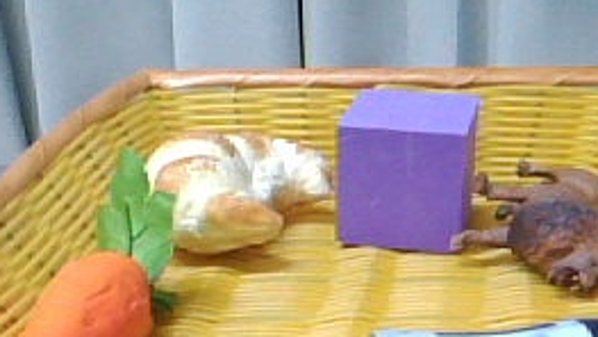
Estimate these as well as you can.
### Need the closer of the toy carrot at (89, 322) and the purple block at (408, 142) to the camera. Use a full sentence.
Of the toy carrot at (89, 322) and the purple block at (408, 142), nearest the camera position is the toy carrot.

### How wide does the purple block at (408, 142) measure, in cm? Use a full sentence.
The real-world width of the purple block at (408, 142) is close to 6 cm.

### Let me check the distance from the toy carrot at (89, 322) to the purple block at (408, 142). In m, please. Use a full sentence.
The distance separating the toy carrot at (89, 322) and the purple block at (408, 142) is roughly 0.18 m.

